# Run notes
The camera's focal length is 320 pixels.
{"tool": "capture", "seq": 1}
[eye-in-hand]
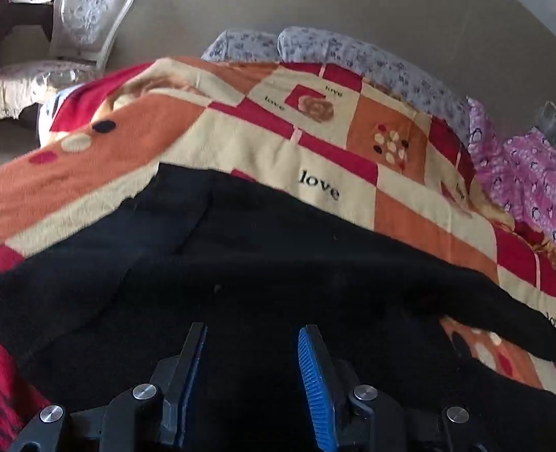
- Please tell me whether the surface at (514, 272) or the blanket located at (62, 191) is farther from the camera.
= surface at (514, 272)
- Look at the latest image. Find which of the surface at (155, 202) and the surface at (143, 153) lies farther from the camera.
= surface at (143, 153)
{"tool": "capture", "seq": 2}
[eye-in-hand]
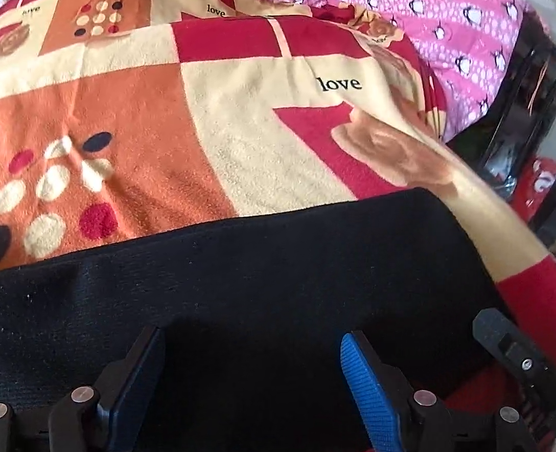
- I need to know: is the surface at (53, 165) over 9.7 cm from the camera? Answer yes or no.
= yes
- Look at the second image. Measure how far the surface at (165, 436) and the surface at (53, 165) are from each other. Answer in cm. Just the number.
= 21.3
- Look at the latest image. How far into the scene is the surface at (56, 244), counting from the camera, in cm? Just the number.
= 14.8
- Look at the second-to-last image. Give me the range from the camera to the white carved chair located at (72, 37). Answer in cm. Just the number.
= 108.3
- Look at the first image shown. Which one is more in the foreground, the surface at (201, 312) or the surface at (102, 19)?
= surface at (201, 312)
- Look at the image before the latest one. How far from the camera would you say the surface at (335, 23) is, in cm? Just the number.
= 120.4
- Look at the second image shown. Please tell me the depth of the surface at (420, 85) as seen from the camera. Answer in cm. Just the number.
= 51.8
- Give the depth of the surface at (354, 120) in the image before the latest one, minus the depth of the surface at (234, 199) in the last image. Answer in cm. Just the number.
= 63.9
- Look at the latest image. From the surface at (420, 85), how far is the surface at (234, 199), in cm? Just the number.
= 51.5
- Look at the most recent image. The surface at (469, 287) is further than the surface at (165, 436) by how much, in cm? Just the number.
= 5.9
